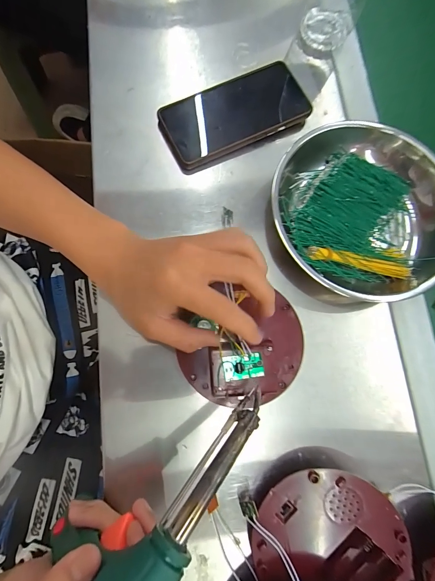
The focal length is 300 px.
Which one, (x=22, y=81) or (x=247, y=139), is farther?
(x=22, y=81)

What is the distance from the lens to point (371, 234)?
0.315 m

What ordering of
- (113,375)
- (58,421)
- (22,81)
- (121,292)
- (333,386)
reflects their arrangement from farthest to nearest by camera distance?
(22,81)
(113,375)
(58,421)
(333,386)
(121,292)

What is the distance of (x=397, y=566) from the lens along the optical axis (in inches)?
9.49

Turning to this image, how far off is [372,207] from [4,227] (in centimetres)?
38.0

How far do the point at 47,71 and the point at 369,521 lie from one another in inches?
65.63

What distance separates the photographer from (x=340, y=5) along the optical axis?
32.3 cm

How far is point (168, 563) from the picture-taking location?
0.159 metres

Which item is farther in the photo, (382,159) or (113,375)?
(113,375)

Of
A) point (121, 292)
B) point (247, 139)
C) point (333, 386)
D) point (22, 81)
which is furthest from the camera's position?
point (22, 81)

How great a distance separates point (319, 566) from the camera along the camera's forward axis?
0.253 meters

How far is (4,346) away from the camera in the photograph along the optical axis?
332 millimetres

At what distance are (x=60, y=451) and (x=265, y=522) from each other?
0.290 meters

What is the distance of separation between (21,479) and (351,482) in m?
0.384

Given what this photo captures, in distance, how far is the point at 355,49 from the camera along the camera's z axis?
0.369m

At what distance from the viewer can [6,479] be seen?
363 millimetres

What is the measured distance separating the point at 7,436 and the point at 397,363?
428mm

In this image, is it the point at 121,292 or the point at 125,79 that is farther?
the point at 125,79

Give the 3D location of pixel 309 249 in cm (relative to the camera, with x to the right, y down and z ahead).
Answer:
(9.5, -4.1, 30.6)

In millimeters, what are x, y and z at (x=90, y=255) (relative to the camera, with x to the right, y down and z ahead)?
(-109, -30, 252)

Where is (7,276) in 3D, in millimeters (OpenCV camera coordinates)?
(-260, -16, 362)

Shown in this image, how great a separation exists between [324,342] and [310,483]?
0.122m

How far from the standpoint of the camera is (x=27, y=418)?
0.348m
